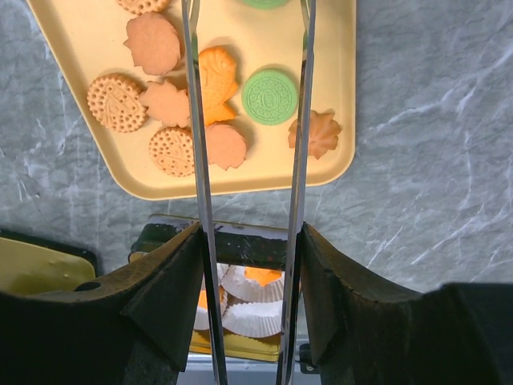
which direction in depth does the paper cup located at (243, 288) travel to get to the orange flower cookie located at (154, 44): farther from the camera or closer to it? closer
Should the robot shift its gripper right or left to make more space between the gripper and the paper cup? right
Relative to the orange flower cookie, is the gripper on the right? yep
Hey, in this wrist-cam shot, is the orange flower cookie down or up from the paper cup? up
